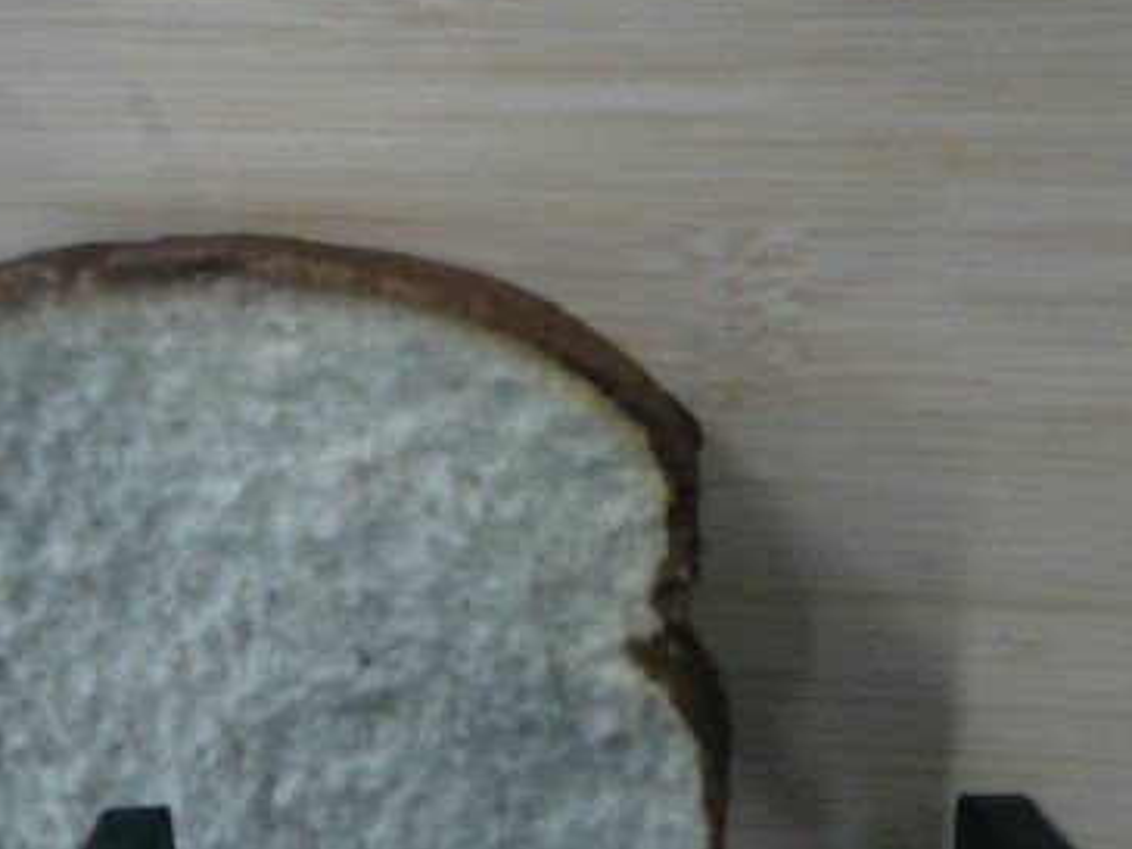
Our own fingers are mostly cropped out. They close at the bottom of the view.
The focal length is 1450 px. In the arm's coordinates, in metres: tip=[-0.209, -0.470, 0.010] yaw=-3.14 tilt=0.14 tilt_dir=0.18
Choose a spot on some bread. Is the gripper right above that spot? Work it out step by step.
Bread: at (290, 542)
Going straight down, the gripper lands at: (557, 847)
Gap right in the picture ≈ -0.025 m
Gap up in the picture ≈ 0.039 m
Picture right, in the arm's axes = (cos(yaw), sin(yaw)) = (cos(-3.14), sin(-3.14)) = (-1.000, -0.002)
Picture up, in the arm's axes = (-sin(yaw), cos(yaw)) = (0.002, -1.000)
Move = gap right · picture right + gap up · picture up = -0.025 · (-1.000, -0.002) + 0.039 · (0.002, -1.000) = (0.025, -0.039) m
Goal = tip + move = (-0.209, -0.470) + (0.025, -0.039) = (-0.184, -0.509) m
Distance to move = √(0.025² + (-0.039)²) = 0.046 m
Lined up (within 0.02 m)? 0.046 ≥ 0.02, so no
